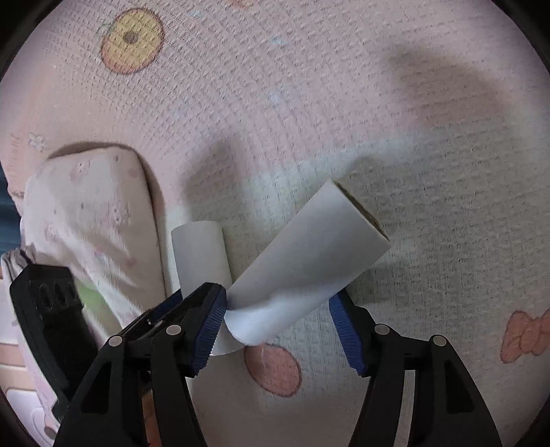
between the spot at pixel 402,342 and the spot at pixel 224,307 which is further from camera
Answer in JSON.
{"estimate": "spot at pixel 224,307"}

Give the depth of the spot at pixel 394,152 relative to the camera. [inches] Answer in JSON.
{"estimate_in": 3.8}

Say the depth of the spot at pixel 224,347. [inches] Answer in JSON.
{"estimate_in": 5.6}

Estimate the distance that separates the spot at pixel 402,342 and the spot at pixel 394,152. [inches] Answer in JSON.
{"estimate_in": 3.7}

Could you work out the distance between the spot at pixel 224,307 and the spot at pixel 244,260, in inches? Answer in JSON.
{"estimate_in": 2.1}

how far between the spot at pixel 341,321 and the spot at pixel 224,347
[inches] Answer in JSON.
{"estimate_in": 3.9}

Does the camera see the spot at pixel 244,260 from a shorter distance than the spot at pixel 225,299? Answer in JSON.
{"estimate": false}

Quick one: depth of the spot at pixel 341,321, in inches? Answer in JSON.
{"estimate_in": 3.6}

